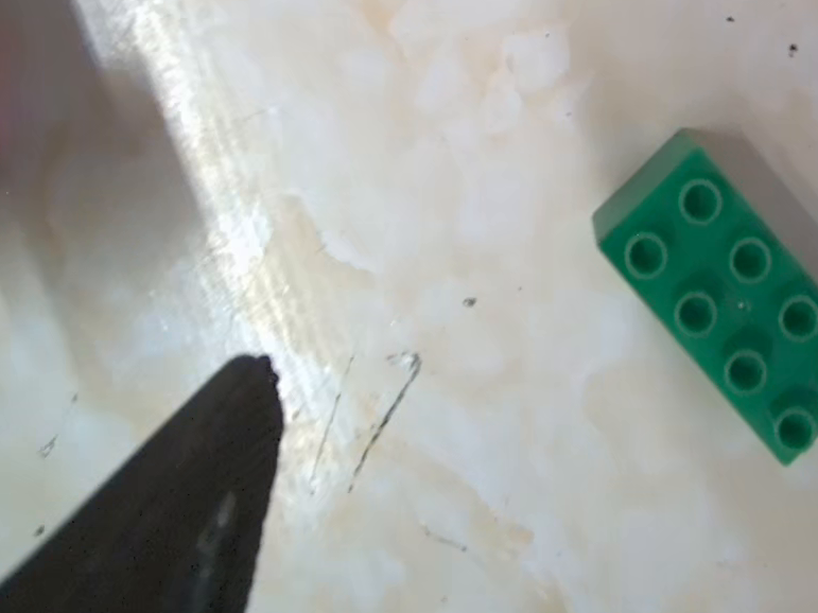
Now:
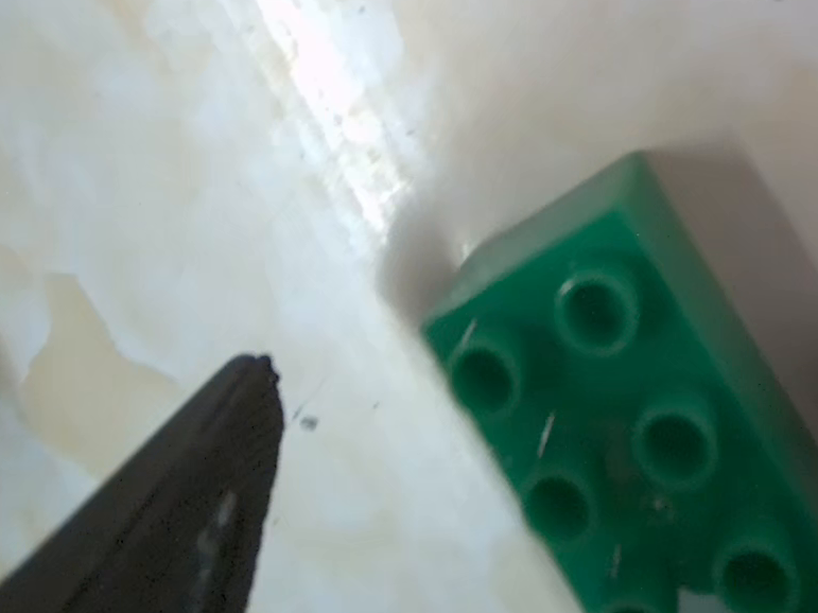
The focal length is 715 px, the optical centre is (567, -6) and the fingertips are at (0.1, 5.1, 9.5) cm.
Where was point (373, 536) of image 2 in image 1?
[505, 377]
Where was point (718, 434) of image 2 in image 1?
[771, 253]
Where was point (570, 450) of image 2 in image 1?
[687, 285]
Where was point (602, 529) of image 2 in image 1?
[719, 319]
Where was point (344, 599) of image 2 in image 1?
[476, 423]
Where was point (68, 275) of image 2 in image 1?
[294, 196]
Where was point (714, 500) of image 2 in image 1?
[772, 286]
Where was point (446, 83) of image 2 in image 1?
[595, 86]
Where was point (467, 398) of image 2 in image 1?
[631, 268]
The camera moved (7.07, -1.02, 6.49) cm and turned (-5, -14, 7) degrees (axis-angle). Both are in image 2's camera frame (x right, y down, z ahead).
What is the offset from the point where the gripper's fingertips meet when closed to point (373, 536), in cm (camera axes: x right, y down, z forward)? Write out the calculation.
In image 1: (505, 377)
Lens distortion: small
Corrected for the turn = (505, 377) rotated by (5, 14, -7) degrees = (722, 299)
Disparity in x = 722 - 373 = 349 px
Pixels from centre = 722 - 567 = 155 px
Depth = (focal length · move right - pixels from centre · move ahead) / disparity = (715 · 7.07 - 155 · 6.49) / 349 = (5055.05 - 1005.95) / 349 = 4049.1 / 349 = 11.6 cm
Right of the camera ≈ -3.1 cm
Down from the camera ≈ 8.2 cm
From the fingertips = (right, down, depth) - fingertips = (-3.1, 8.2, 11.6) - (0.1, 5.1, 9.5) = (-3.2, 3.1, 2.1) cm
Would the fingertips close on that exact spot? no
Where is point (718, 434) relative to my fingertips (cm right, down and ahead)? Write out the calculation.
In image 1: (771, 253)
Lens distortion: small
Corrected for the turn = (771, 253) rotated by (5, 14, -7) degrees = (1000, 169)
Disparity in x = 1000 - 718 = 282 px
Pixels from centre = 1000 - 567 = 433 px
Depth = (focal length · move right - pixels from centre · move ahead) / disparity = (715 · 7.07 - 433 · 6.49) / 282 = (5055.05 - 2810.17) / 282 = 2244.88 / 282 = 8.0 cm
Right of the camera ≈ 1.7 cm
Down from the camera ≈ 4.6 cm
From the fingertips = (right, down, depth) - fingertips = (1.7, 4.6, 8.0) - (0.1, 5.1, 9.5) = (1.6, -0.5, -1.5) cm
Would the fingertips close on that exact spot? maybe
